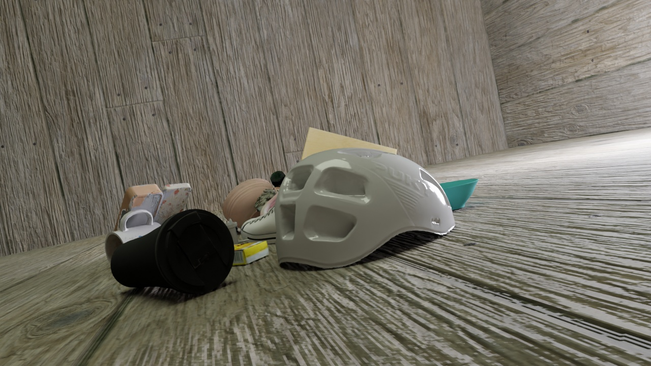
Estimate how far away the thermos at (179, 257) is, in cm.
65.2
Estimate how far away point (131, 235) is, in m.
0.935
